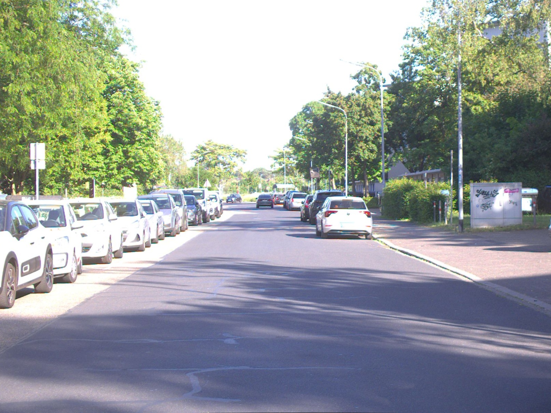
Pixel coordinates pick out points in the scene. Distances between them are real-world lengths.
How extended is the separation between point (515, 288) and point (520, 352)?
770 cm

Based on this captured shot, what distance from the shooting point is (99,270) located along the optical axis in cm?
2391

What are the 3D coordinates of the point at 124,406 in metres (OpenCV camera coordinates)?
(-1.07, 1.41, 8.39)

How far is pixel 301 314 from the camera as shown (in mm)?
14583

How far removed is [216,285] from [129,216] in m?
10.7

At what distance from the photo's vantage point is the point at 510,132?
64481 millimetres

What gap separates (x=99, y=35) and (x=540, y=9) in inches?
590

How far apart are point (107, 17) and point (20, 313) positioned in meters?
25.4

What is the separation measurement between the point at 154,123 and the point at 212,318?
2188 inches

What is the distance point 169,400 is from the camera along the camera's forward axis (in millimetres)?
8485

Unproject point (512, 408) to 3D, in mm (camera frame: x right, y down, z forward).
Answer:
(1688, 1432, 8385)

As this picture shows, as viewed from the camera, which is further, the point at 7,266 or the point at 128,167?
the point at 128,167

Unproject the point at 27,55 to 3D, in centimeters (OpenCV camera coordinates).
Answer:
(-743, -450, 3544)

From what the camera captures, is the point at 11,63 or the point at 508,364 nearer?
the point at 508,364

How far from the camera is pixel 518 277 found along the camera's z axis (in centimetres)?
2112

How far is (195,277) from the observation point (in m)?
21.2

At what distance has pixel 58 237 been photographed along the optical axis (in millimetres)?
18519

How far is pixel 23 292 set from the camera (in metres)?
16.4

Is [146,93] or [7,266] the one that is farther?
[146,93]

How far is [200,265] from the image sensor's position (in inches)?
976

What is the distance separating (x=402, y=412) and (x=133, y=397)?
201cm

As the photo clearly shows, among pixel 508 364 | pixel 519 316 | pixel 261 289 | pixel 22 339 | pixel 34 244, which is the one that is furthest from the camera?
pixel 261 289

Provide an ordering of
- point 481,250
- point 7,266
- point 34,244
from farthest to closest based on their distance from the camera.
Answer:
1. point 481,250
2. point 34,244
3. point 7,266
